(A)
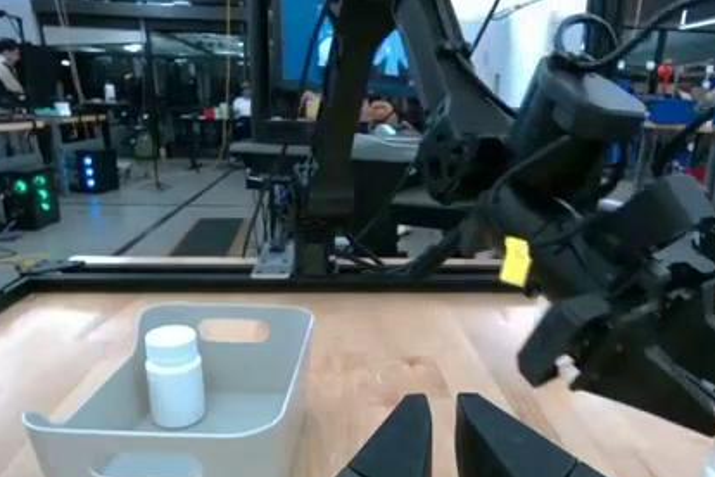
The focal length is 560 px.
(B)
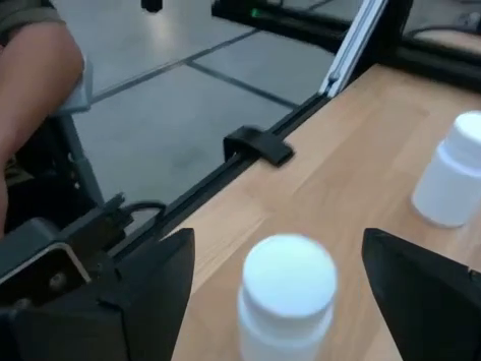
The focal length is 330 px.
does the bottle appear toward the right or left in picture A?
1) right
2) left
2
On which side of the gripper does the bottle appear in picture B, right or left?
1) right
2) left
1
